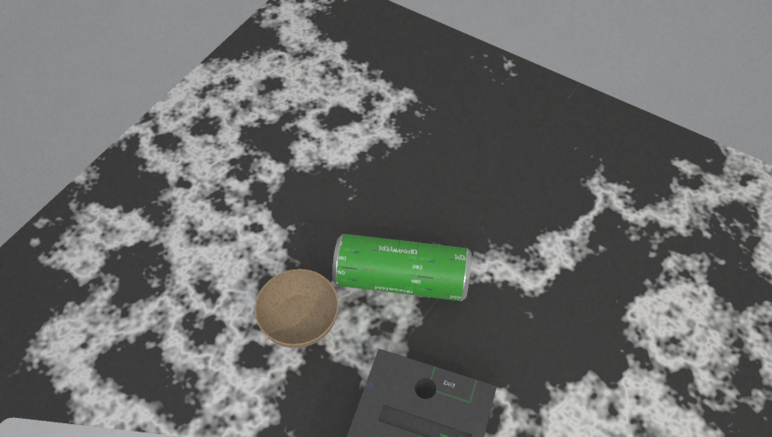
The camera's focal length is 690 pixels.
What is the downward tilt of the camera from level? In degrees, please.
58

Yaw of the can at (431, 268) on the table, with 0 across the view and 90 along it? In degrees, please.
8

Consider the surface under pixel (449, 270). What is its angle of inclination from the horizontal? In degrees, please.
24

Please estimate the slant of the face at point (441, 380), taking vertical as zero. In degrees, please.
90

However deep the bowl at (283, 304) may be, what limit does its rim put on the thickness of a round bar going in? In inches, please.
3

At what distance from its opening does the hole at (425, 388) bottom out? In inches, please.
1

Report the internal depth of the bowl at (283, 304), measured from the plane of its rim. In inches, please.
1

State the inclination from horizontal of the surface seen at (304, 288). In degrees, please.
51

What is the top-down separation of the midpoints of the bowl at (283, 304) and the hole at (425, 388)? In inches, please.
6

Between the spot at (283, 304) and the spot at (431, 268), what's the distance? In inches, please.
6

